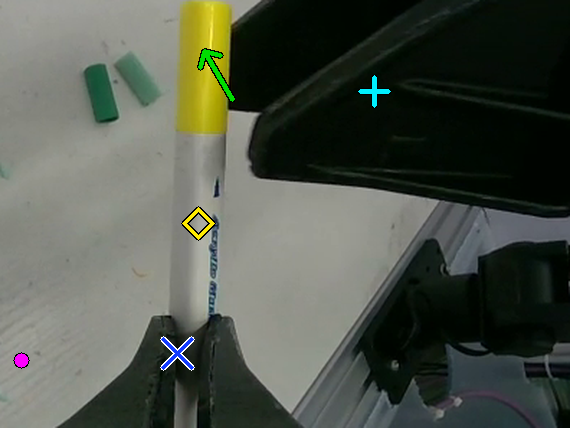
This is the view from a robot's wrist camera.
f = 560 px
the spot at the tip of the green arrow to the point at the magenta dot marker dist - 18.4 cm
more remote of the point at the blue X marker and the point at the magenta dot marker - the point at the magenta dot marker
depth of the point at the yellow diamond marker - 13.1 cm
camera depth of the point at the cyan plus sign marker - 12.3 cm
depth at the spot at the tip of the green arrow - 12.7 cm
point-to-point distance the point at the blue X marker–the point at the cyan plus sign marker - 6.9 cm
